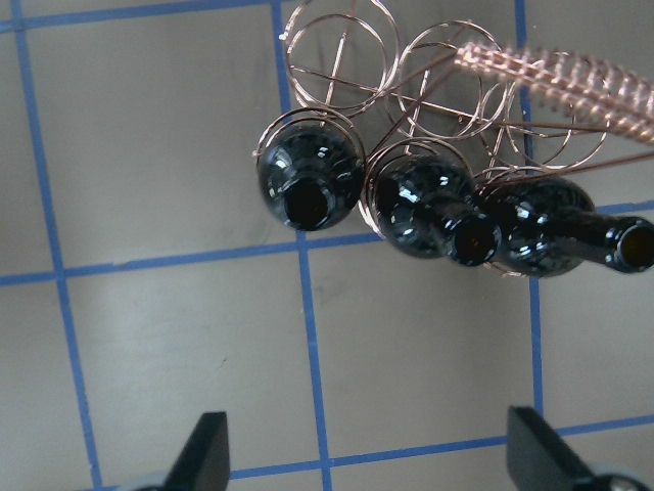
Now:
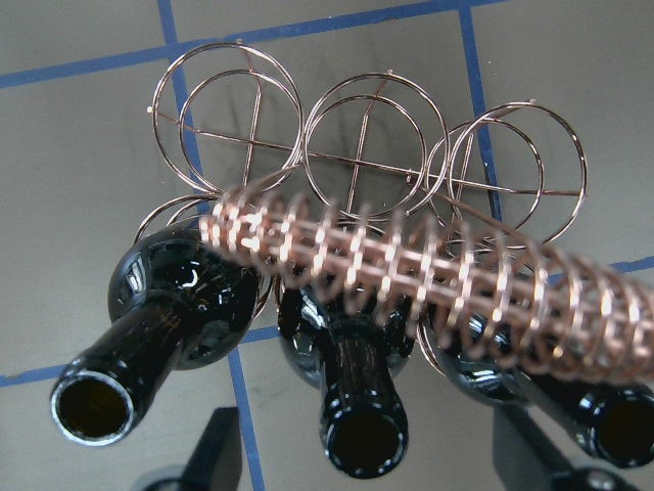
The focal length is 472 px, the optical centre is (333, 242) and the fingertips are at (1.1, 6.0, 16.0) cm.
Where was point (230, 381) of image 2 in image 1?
[299, 280]
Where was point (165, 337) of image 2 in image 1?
[323, 187]
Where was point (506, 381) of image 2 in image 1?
[546, 249]
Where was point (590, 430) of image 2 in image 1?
[612, 249]
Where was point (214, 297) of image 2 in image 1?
[340, 174]
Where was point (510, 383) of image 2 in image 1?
[549, 250]
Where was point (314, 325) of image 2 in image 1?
[409, 201]
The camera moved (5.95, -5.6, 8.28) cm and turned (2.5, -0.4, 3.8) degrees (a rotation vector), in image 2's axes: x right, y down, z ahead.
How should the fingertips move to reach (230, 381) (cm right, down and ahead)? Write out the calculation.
Same point in image 1: (299, 280)
Lens distortion: small
Without the rotation = (299, 280) rotated by (-2.5, 0.4, -3.8) degrees = (305, 303)
Parallax in y = 303 - 381 = -78 px
Pixels from centre = 303 - 242 = 61 px
Depth = (focal length * move down - pixels from centre * move ahead) / parallax = (472 * (-5.6) - 61 * 8.28) / (-78) = (-2643.2 - 505.08) / (-78) = -3148.28 / (-78) = 40.4 cm
Right of the camera = (x - centre x) * depth / focal length = (230 - 333) * 40.4 / 472 = -8.8 cm
Down from the camera = (y - centre y) * depth / focal length = (381 - 242) * 40.4 / 472 = 11.9 cm
Offset = (right, down, depth) - fingertips = (-8.8, 11.9, 40.4) - (1.1, 6.0, 16.0) = (-9.9, 5.9, 24.4) cm
Would closing now pinch that exact spot? no
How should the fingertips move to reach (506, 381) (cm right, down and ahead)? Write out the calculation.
Same point in image 1: (546, 249)
Lens distortion: small
Without the rotation = (546, 249) rotated by (-2.5, 0.4, -3.8) degrees = (551, 255)
Parallax in y = 255 - 381 = -126 px
Pixels from centre = 255 - 242 = 13 px
Depth = (focal length * move down - pixels from centre * move ahead) / parallax = (472 * (-5.6) - 13 * 8.28) / (-126) = (-2643.2 - 107.64) / (-126) = -2750.84 / (-126) = 21.8 cm
Right of the camera = (x - centre x) * depth / focal length = (506 - 333) * 21.8 / 472 = 8.0 cm
Down from the camera = (y - centre y) * depth / focal length = (381 - 242) * 21.8 / 472 = 6.4 cm
Offset = (right, down, depth) - fingertips = (8.0, 6.4, 21.8) - (1.1, 6.0, 16.0) = (6.9, 0.4, 5.8) cm
Would closing now pinch that exact spot? no
